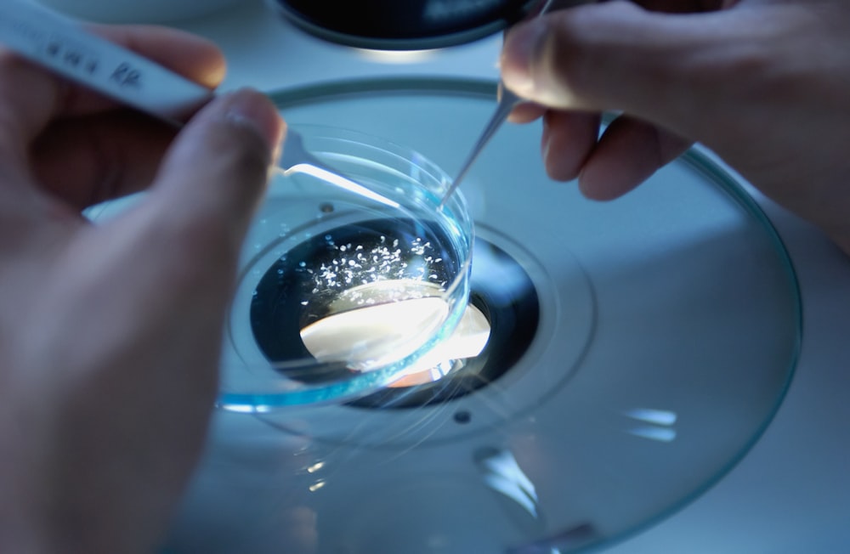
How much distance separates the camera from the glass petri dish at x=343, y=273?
0.318 m
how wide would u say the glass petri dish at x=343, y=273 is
0.094 m
